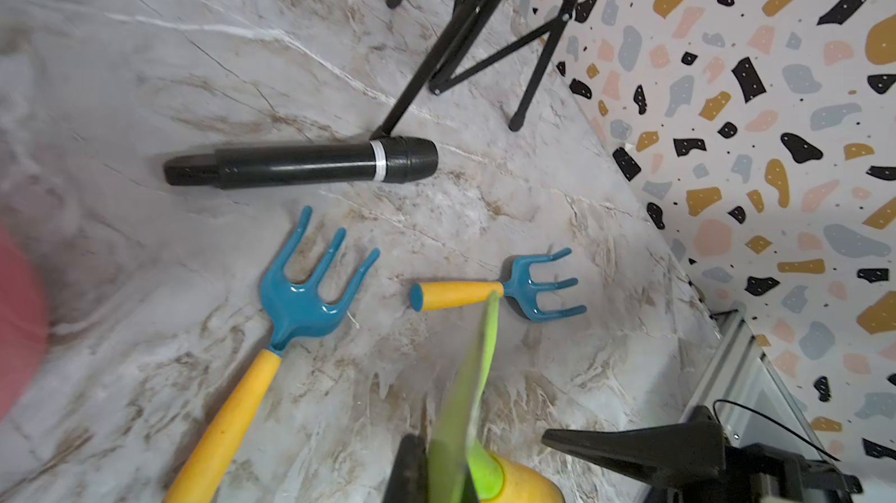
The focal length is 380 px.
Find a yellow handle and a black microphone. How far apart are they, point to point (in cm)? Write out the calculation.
Yellow handle: pixel (202, 472), depth: about 23.5 cm
Black microphone: pixel (389, 160), depth: about 35.5 cm
Difference in the image plane: about 23.0 cm
Depth difference = 35.5 - 23.5 = 12.0 cm
Straight-line distance = sqrt(difference in the image plane^2 + depth difference^2) = sqrt(23.0^2 + 12.0^2) = 25.9 cm
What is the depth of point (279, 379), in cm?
28.9
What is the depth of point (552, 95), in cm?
58.6
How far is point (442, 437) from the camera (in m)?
0.089
